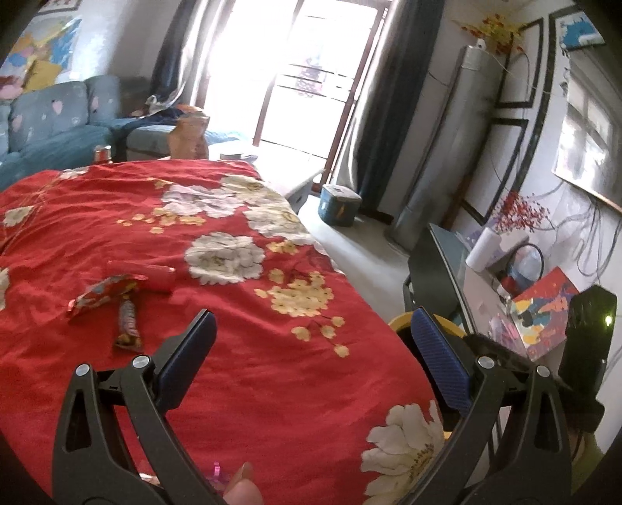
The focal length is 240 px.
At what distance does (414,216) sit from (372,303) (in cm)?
86.5

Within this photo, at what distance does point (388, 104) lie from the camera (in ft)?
5.03

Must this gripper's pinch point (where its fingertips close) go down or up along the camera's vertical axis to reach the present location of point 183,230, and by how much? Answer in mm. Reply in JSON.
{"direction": "up", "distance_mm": 61}

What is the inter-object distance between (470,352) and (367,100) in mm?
1918

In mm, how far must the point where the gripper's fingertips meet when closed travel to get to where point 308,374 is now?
116

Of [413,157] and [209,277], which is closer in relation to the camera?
[209,277]

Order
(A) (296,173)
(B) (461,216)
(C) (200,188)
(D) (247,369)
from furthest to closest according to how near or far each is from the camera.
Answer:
(B) (461,216) → (A) (296,173) → (C) (200,188) → (D) (247,369)

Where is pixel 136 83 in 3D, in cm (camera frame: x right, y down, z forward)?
(-197.4, -185.5, 166.0)

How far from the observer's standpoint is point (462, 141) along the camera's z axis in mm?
1341

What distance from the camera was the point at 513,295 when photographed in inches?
28.06

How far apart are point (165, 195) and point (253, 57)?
2.35 metres

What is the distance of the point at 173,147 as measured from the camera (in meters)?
0.81

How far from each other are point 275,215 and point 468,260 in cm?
92.3

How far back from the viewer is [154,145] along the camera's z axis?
1.34m

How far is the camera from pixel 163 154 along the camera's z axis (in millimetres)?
1355

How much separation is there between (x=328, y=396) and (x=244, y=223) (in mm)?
292

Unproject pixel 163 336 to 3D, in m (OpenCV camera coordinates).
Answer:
(-0.143, 0.087, 0.189)

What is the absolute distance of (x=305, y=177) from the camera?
4.221 feet

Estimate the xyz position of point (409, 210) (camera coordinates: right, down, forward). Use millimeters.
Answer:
(761, -286, 1741)

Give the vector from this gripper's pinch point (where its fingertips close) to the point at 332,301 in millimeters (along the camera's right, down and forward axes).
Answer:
(28, 34, 171)

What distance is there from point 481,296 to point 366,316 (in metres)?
0.71

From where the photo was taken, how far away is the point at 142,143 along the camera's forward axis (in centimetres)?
133.5

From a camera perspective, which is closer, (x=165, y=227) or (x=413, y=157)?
(x=165, y=227)

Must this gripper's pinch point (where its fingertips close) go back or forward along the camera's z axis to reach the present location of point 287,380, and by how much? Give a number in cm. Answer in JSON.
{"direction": "forward", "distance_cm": 6.6}

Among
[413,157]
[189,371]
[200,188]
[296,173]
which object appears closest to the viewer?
[189,371]

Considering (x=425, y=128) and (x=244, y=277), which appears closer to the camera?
(x=244, y=277)

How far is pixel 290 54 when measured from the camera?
1797mm
